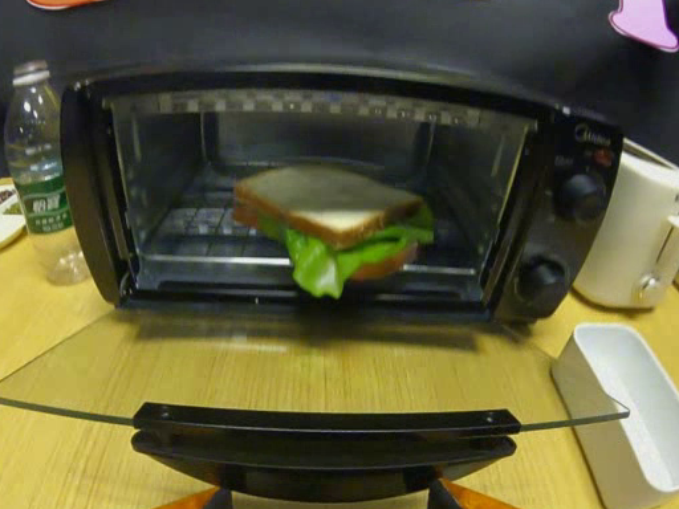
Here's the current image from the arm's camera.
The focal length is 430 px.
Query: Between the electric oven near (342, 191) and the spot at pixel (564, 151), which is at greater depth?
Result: electric oven near (342, 191)
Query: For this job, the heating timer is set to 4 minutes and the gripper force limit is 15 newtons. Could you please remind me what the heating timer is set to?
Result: The heating timer is set to 4 minutes.
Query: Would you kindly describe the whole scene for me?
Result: A black countertop oven sits on a light wooden surface with its glass door open, and a sandwich with green lettuce is at its opening. A clear bottle with a green label stands to the left, while a white toaster and an empty white rectangular container are on the right. Tips of orange and black gripper fingers show at the bottom edge.
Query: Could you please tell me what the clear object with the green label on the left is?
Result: A plastic water bottle
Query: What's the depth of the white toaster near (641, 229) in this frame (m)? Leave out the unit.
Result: 0.297
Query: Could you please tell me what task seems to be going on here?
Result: Heating a sandwich in an oven
